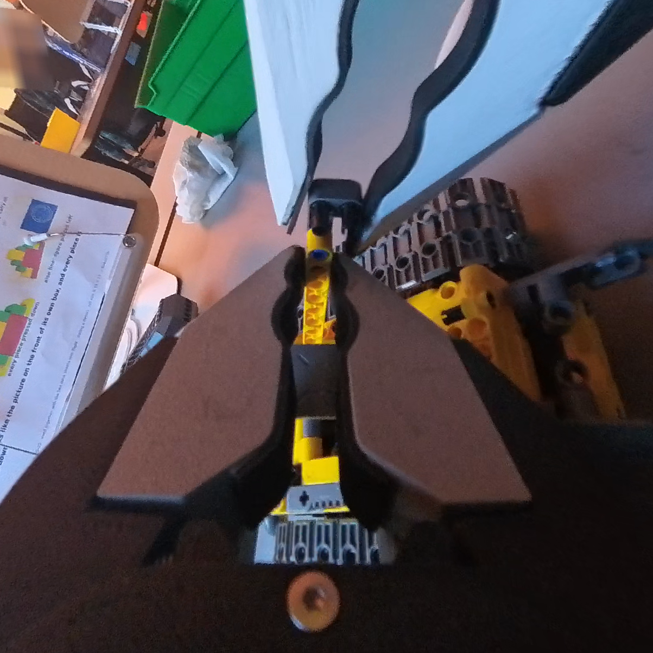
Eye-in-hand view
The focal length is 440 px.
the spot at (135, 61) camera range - 1.931 metres
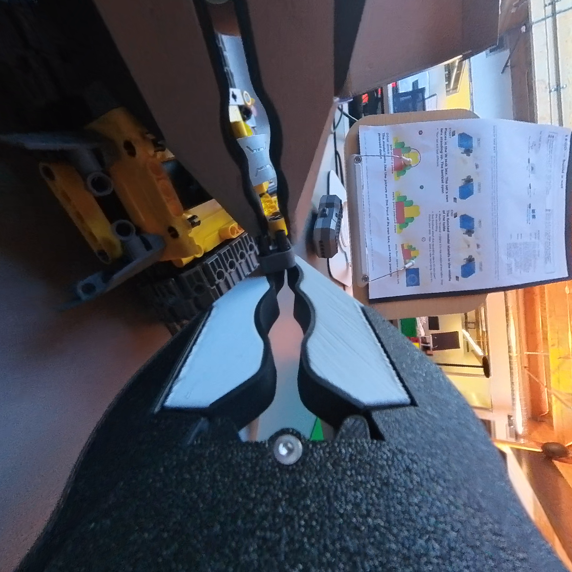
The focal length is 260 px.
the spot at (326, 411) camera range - 0.071 metres
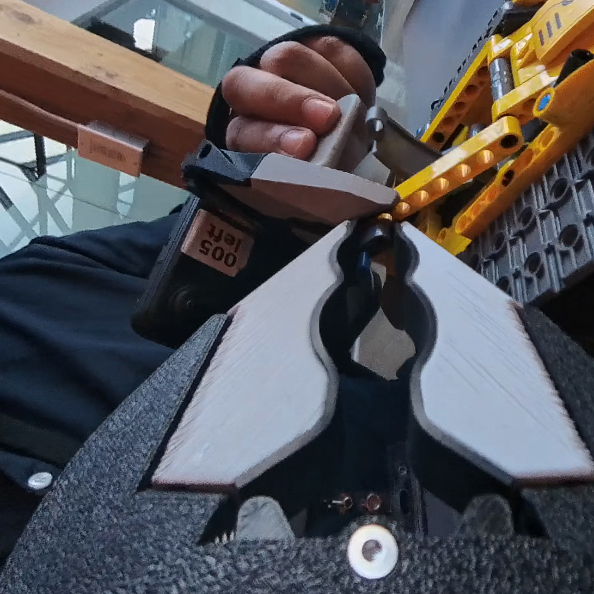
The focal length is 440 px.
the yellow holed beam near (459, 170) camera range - 0.121 metres
